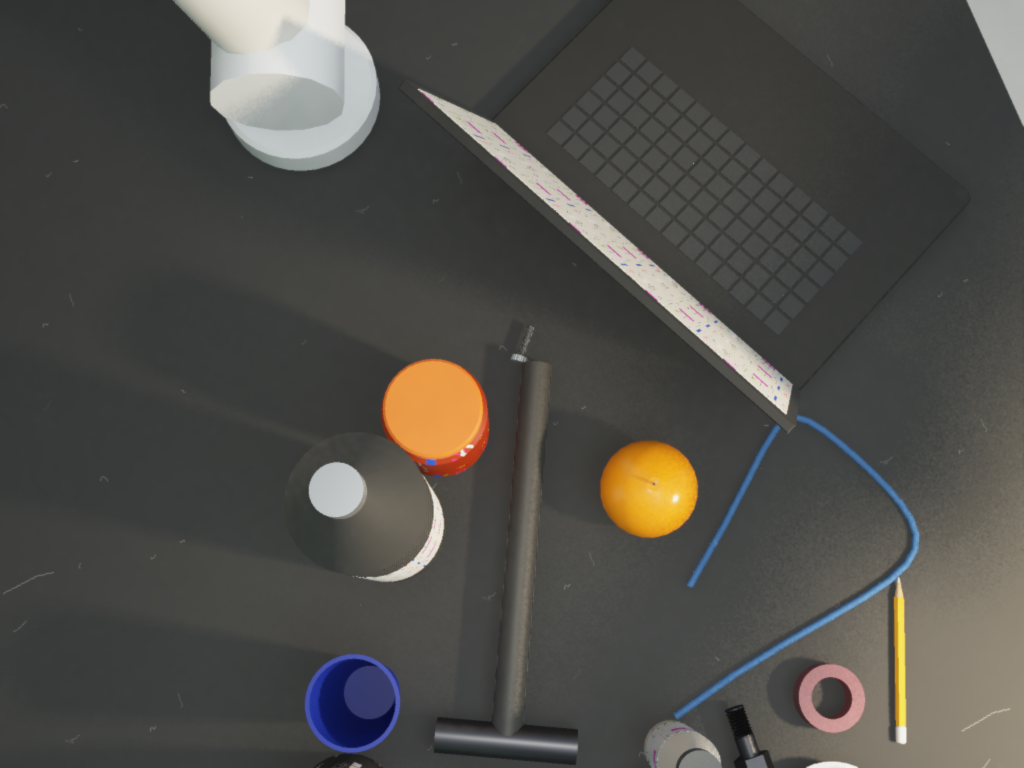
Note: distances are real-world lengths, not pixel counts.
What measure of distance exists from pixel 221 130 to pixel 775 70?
1.603 ft

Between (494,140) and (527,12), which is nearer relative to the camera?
(494,140)

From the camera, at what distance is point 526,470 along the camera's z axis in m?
0.914

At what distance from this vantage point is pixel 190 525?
930 millimetres

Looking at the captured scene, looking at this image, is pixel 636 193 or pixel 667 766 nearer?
pixel 667 766

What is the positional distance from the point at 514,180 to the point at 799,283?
312 mm

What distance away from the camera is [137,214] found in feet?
3.218

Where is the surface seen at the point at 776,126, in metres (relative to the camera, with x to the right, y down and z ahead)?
(0.230, -0.223, 0.986)

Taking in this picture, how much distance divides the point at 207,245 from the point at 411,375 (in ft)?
0.832

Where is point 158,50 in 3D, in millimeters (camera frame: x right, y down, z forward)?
(-314, -297, 1010)

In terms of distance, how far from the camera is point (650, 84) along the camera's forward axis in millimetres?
993

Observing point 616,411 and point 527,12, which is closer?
point 616,411

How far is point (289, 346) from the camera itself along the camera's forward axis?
3.146 feet

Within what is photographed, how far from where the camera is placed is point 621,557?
3.038 ft

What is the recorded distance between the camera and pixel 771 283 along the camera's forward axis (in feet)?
3.142

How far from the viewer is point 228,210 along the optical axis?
38.66 inches

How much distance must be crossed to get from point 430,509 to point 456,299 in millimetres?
273
